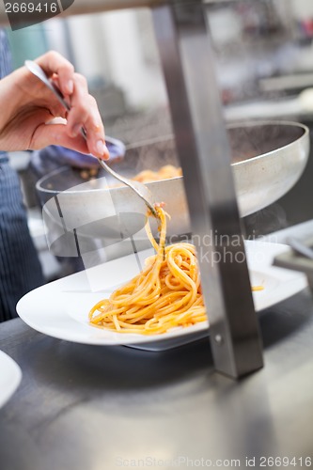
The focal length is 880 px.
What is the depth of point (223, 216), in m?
0.686
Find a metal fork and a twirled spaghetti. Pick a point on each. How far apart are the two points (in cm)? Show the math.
Metal fork: pixel (118, 177), depth ≈ 82.5 cm
Twirled spaghetti: pixel (157, 291), depth ≈ 84.2 cm
Difference across the image ≈ 11.4 cm
Depth difference = 84.2 - 82.5 = 1.7 cm
Distance = sqrt(difference across the image^2 + depth difference^2) = sqrt(11.4^2 + 1.7^2) = 11.5 cm
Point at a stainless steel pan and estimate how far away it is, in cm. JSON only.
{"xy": [125, 211], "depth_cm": 94.5}
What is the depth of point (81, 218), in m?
0.979
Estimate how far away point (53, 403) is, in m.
0.731
